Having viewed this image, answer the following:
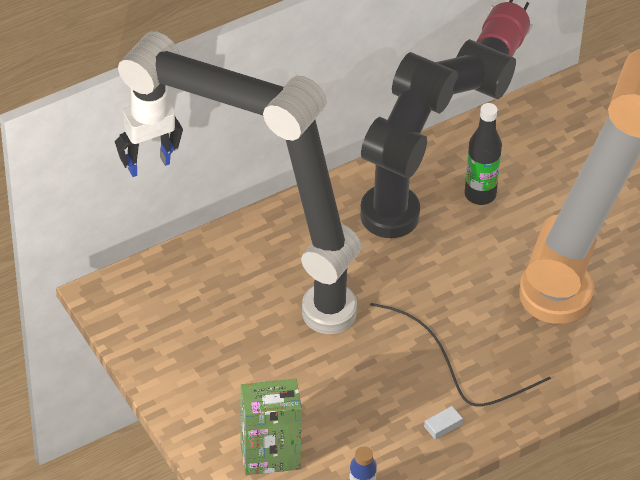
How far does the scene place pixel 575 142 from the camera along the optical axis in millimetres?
5186

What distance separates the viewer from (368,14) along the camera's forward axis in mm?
5100

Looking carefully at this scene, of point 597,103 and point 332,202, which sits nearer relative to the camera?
point 332,202

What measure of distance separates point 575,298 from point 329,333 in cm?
44.5

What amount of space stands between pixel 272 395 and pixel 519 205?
2.472 feet

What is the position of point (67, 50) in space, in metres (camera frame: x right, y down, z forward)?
(-0.582, -0.437, 6.312)

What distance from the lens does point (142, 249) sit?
5241 mm

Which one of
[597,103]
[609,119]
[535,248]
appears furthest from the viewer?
[597,103]

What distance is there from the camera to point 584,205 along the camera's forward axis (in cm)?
468.3

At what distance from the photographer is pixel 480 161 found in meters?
4.99

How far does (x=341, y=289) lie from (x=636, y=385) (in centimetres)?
54.6

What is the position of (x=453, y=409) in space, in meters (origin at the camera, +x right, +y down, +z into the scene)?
(0.232, 0.294, 4.758)

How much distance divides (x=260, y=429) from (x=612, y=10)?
217.9 cm

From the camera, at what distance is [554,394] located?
189.29 inches

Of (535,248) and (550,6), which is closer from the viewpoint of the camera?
(535,248)

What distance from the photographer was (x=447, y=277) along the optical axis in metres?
4.97

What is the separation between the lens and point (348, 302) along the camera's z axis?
4885 mm
